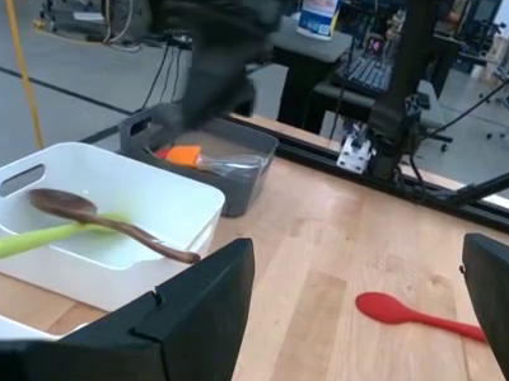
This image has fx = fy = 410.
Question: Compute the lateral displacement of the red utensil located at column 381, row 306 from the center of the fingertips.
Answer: 61 mm right, roughly.

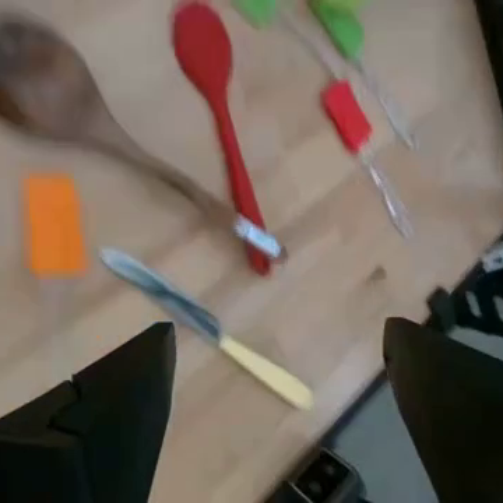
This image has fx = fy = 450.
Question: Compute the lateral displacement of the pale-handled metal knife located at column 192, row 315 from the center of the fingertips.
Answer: 41 mm left, roughly.

